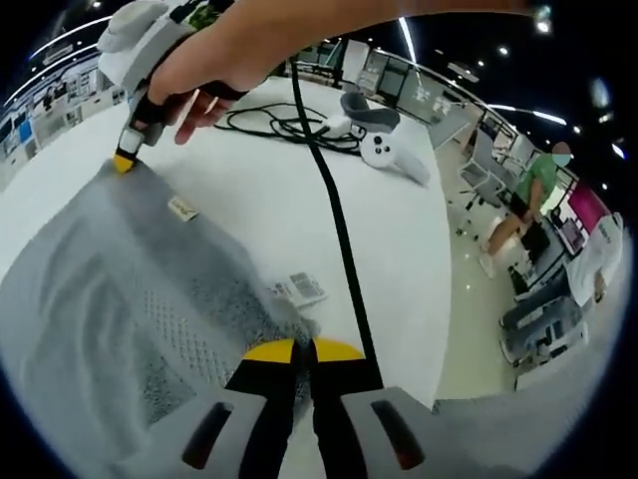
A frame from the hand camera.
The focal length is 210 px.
The scene depth at the white controller at pixel (384, 140) is 314 millimetres.
Between the white controller at pixel (384, 140) and the printed tag at pixel (299, 289), the distance is 295 millimetres.
The white table at pixel (249, 190) appears at a camera distance of 215 millimetres.
Point (148, 289) has a depth from the camera of 109 millimetres.
